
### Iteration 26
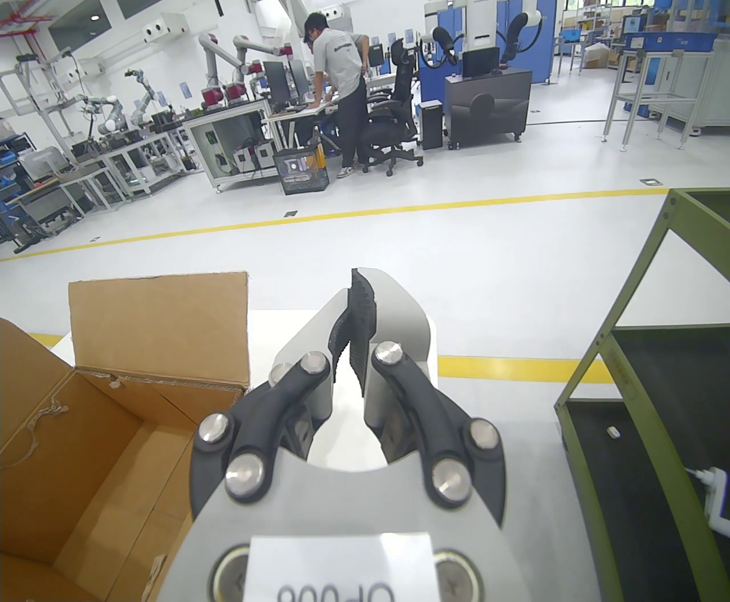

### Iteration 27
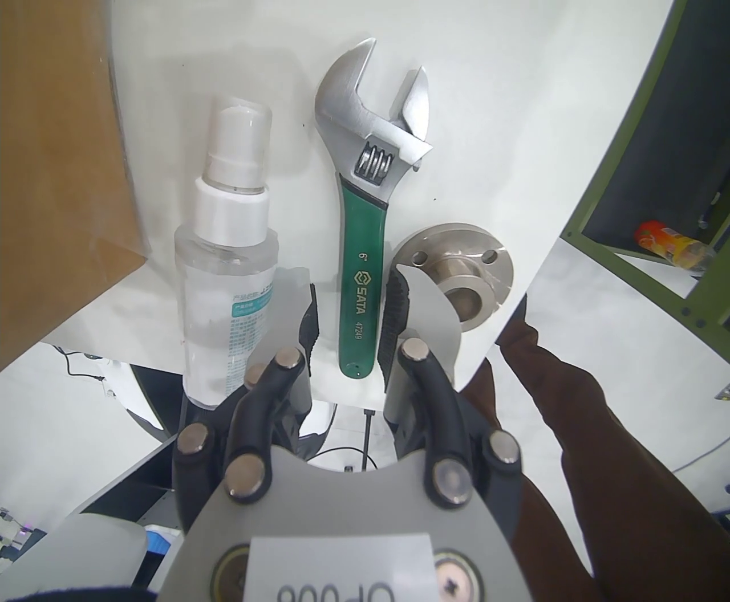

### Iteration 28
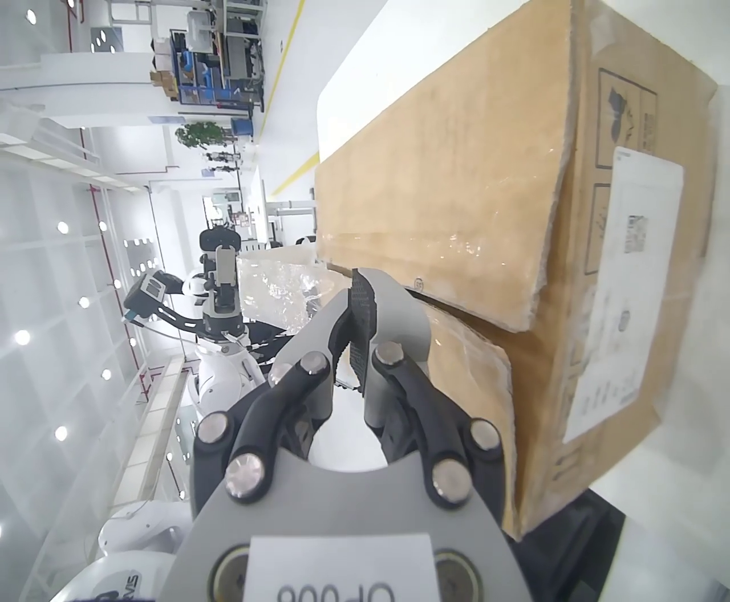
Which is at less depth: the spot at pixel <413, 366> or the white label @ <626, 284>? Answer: the spot at pixel <413, 366>
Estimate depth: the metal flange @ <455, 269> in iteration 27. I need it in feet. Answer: about 0.4ft
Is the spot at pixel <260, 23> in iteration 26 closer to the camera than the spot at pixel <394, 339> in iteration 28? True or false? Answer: false
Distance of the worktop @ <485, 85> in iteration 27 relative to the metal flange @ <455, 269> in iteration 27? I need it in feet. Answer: about 0.2ft
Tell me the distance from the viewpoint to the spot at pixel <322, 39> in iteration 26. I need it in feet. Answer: about 7.2ft
